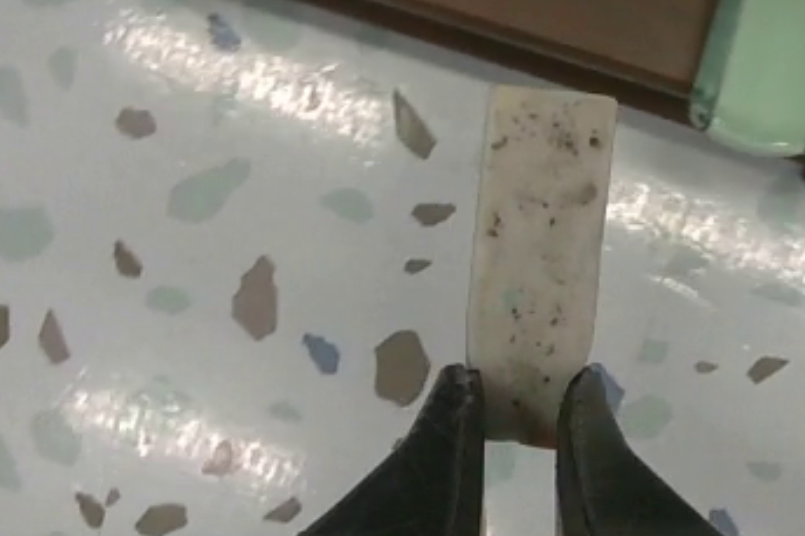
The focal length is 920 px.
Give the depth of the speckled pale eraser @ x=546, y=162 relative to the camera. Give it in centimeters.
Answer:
The depth is 14.5cm.
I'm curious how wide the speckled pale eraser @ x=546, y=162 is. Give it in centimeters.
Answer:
1.9cm, roughly.
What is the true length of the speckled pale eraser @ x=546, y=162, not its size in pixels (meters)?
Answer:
Somewhere around 0.055m.
